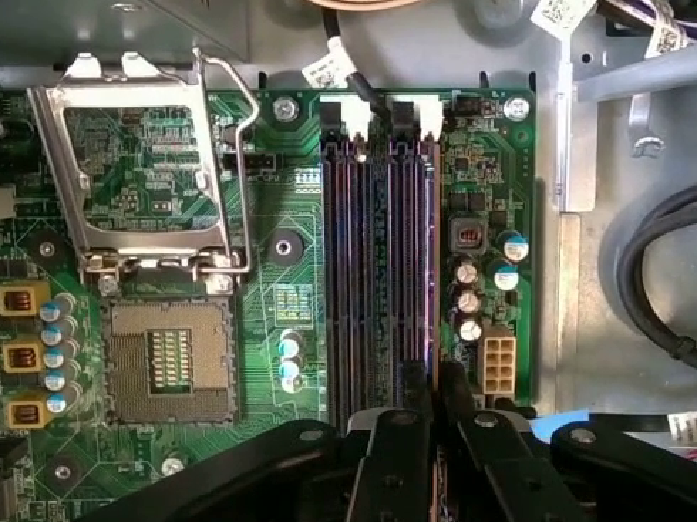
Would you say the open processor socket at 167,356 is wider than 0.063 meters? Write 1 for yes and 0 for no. 0
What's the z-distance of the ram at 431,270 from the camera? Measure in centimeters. Maybe 16.9 centimeters.
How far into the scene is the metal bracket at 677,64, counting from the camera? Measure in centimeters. 11.7 centimeters, roughly.
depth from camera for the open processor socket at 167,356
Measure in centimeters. Looks like 18.2 centimeters.
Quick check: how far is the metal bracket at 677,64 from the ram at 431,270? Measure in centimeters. 8.6 centimeters or so.
